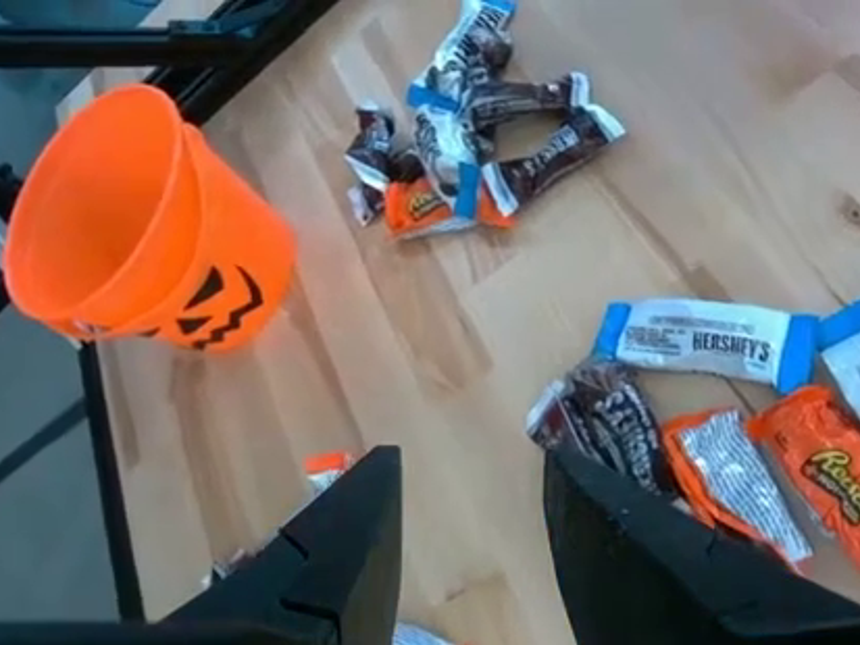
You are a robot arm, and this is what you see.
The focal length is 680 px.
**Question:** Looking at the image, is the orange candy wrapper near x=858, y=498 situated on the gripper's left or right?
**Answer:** Right.

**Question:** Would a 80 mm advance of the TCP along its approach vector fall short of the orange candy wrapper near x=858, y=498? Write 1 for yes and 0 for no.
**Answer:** 1

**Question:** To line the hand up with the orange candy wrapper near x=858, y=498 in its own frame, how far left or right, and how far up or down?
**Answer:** Right by 148 mm; down by 76 mm.

